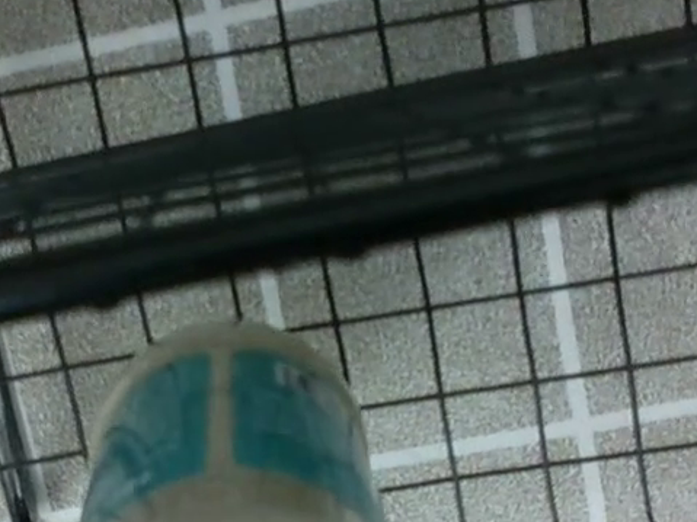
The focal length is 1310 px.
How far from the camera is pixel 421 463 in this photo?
0.819 feet

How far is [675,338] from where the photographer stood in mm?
246

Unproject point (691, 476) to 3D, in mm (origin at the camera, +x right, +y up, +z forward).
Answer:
(64, -41, 255)

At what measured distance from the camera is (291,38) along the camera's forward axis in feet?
0.76

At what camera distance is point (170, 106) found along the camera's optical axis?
23.1 centimetres

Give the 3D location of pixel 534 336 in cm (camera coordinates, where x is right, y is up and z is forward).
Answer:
(3.4, -1.4, 24.7)

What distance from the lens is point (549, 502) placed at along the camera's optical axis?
0.25 meters

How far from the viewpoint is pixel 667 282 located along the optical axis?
242 mm

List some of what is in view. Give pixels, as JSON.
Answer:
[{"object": "shaker", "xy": [221, 460]}]

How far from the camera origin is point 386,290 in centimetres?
24.4

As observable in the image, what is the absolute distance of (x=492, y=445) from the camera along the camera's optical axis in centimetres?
25.0
